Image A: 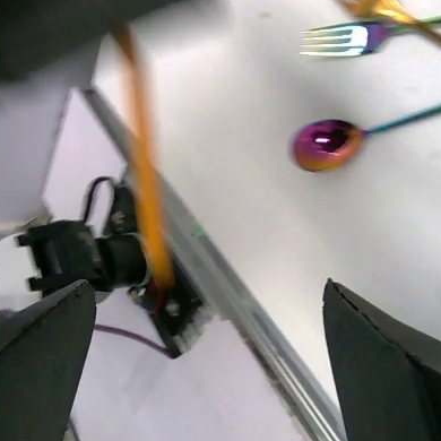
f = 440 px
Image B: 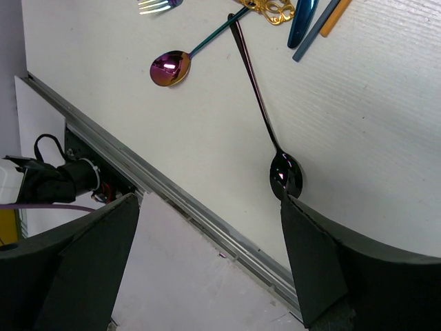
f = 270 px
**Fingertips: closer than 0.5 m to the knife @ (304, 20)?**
yes

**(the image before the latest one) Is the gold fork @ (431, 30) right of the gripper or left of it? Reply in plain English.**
The answer is right.

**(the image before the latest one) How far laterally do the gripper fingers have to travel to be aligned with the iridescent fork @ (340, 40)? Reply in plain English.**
It's 0.090 m right.

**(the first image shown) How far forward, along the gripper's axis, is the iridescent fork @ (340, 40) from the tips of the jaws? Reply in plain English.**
0.246 m from the fingertips.

